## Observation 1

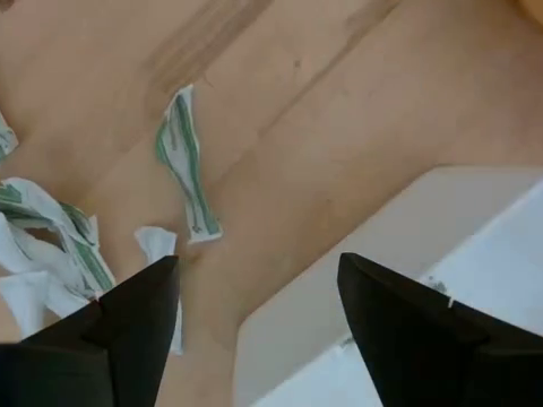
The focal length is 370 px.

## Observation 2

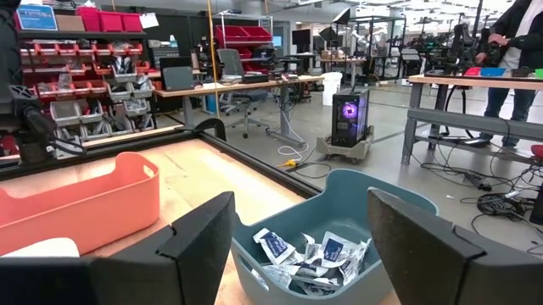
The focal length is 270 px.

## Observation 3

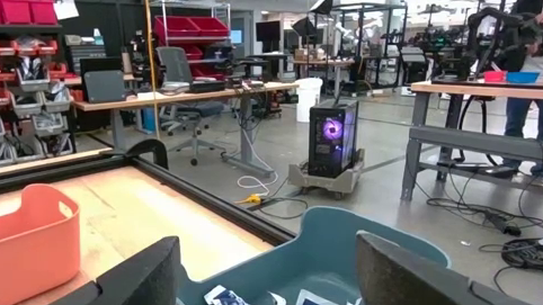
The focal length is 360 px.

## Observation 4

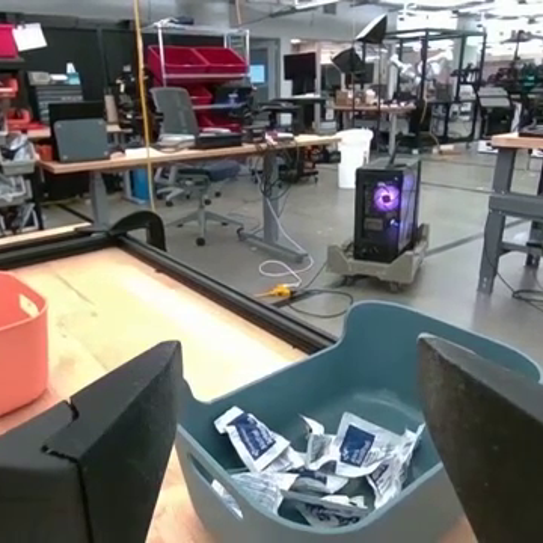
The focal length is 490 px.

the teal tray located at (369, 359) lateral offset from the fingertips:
0.084 m to the right
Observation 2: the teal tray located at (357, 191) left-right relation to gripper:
right
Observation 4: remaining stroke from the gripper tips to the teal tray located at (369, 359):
0.239 m
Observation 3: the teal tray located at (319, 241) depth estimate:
0.380 m
